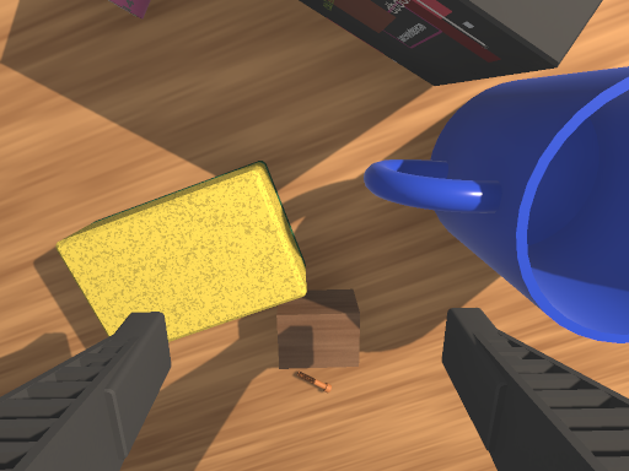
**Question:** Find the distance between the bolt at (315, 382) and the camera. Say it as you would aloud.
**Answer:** twenty-two centimetres

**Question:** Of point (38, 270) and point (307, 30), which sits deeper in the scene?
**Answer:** point (38, 270)

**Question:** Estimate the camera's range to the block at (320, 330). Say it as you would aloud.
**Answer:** eighteen centimetres

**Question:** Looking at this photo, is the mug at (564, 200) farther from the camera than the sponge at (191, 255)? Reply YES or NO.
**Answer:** YES

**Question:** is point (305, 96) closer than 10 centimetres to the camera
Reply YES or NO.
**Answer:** NO

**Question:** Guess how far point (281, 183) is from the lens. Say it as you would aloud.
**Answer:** nineteen centimetres

